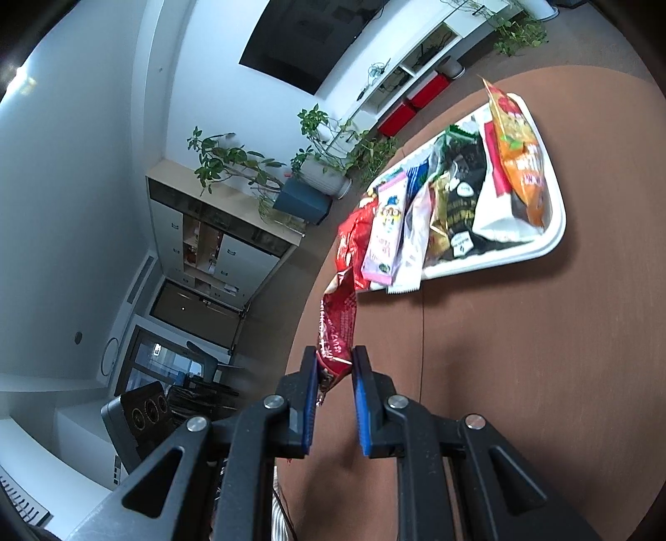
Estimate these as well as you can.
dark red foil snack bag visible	yep
